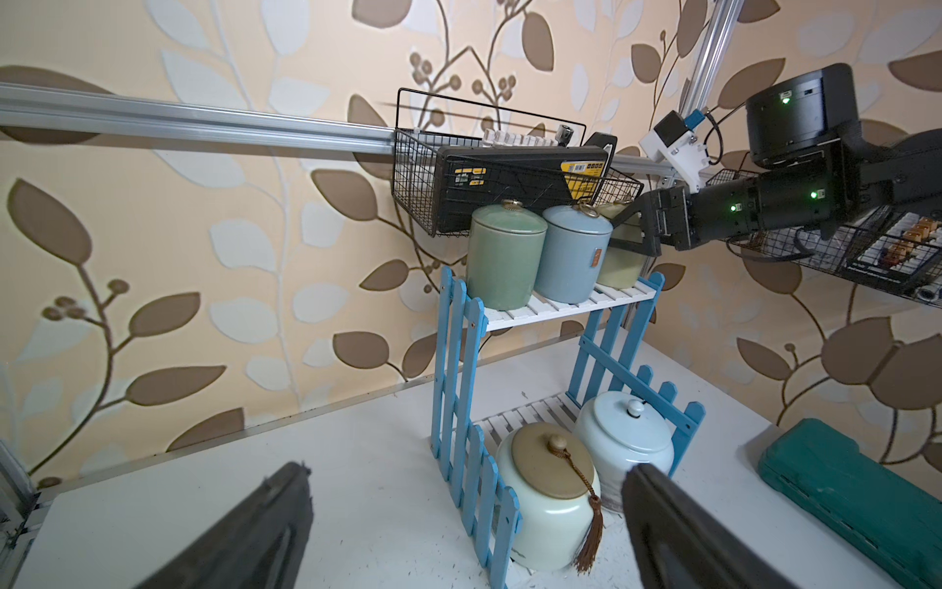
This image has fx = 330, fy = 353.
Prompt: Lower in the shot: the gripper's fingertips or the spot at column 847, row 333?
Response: the gripper's fingertips

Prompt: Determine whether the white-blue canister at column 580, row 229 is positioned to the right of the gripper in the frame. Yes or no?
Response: yes

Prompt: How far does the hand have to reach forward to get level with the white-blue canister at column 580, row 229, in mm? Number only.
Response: 277

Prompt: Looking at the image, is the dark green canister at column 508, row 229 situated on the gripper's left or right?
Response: right

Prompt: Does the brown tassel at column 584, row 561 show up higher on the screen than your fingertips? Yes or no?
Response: no

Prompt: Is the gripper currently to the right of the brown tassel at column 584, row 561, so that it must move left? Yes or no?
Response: no

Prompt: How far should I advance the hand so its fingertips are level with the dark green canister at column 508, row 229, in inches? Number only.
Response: 9.6

